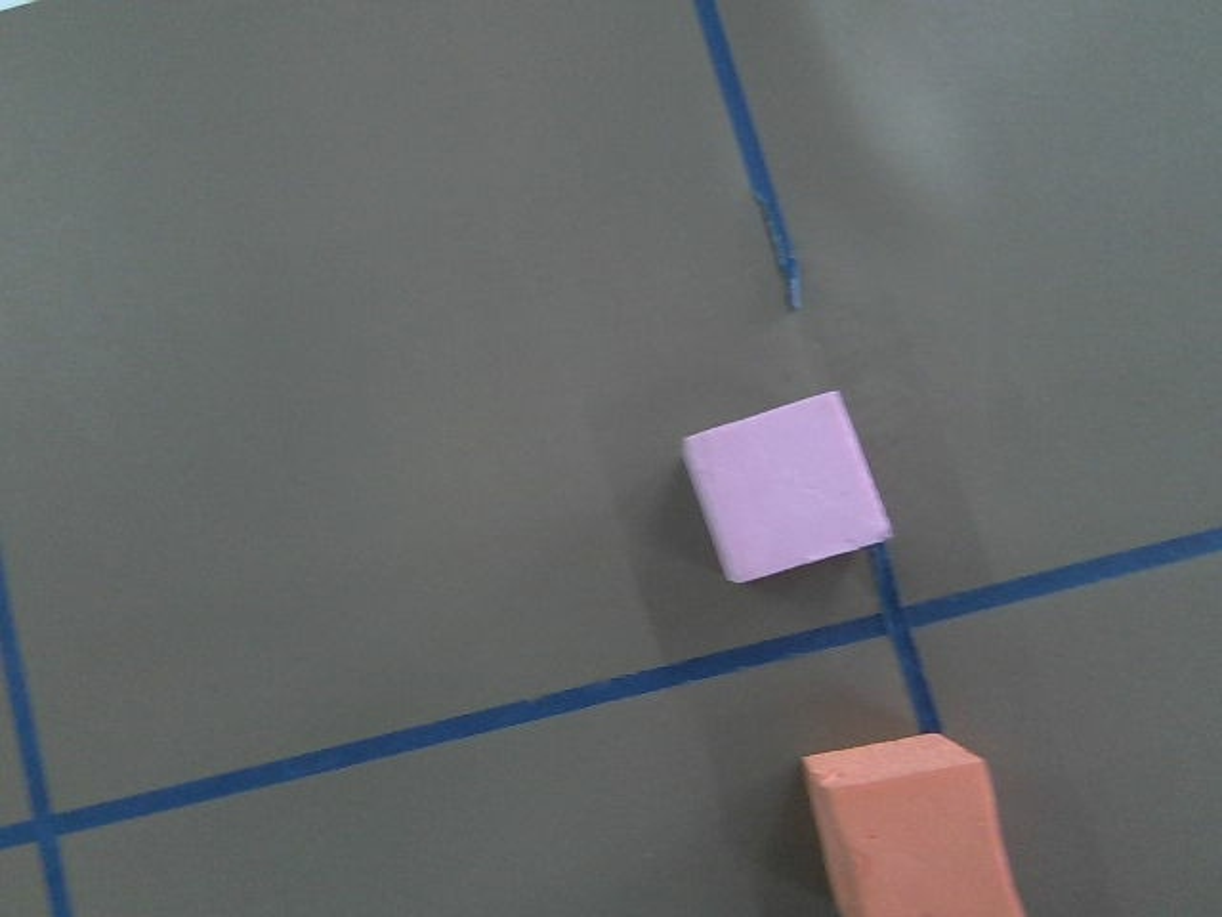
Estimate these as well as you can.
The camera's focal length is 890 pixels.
the pink block at pixel column 787, row 491 width, estimated: 2.5 inches
depth reading for the pink block at pixel column 787, row 491: 13.3 inches
